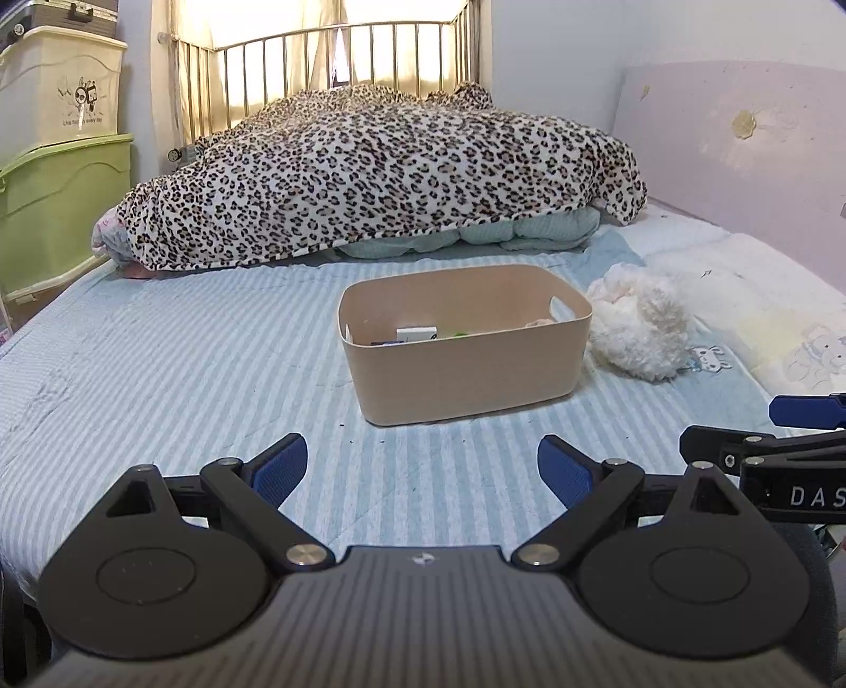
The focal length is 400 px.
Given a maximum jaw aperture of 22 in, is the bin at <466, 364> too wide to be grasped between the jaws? No
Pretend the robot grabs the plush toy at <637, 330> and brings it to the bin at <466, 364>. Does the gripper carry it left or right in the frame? left
